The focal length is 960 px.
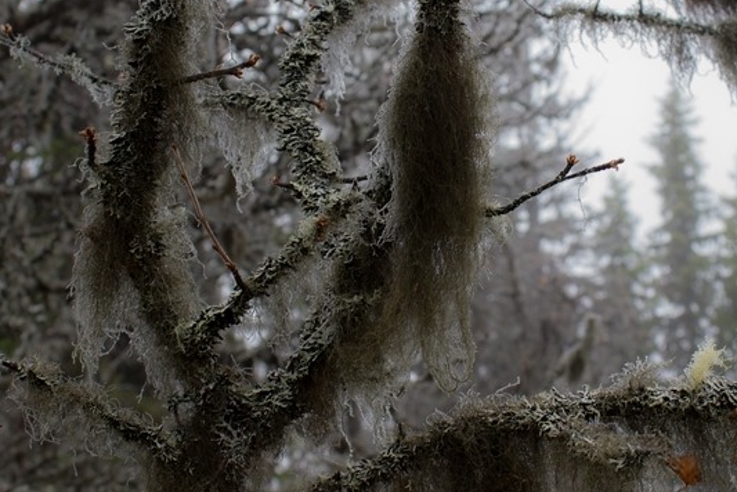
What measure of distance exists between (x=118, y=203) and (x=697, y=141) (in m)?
18.4

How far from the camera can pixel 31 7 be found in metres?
6.22

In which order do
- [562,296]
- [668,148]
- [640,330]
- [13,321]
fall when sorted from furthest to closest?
[668,148] > [640,330] > [562,296] > [13,321]

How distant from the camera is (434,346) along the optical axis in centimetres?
209

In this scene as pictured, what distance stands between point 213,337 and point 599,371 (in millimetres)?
8387

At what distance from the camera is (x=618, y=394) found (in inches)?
84.8

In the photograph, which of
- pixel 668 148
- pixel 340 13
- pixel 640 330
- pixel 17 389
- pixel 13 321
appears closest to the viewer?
pixel 17 389

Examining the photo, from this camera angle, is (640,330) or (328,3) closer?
(328,3)

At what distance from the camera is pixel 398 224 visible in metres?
2.05

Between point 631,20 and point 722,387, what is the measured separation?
168 cm

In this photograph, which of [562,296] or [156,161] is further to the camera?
[562,296]

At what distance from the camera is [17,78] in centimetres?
628

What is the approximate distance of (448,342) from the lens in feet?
6.97

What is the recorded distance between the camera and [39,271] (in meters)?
6.12

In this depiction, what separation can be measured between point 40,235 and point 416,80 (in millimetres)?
4589

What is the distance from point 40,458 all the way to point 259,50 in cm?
318

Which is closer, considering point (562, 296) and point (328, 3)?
point (328, 3)

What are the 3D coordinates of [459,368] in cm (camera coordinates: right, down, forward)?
(24, 32, 248)

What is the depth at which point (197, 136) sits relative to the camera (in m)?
2.30

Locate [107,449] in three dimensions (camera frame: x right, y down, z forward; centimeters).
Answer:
(-58, 45, 214)

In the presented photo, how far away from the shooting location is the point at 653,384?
2.16 m

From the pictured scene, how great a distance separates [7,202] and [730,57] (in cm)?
446

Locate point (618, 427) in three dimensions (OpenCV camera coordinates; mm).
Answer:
(569, 413, 2159)
